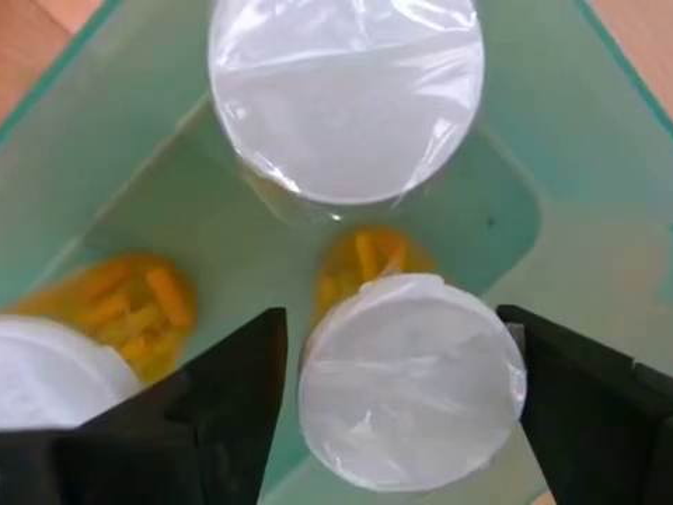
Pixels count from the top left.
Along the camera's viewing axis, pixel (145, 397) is 2.5 in out.
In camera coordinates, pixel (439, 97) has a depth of 2.9 in.
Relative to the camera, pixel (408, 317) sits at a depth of 3.1 in.
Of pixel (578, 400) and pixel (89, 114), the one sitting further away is pixel (89, 114).
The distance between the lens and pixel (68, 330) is 3.4 in.
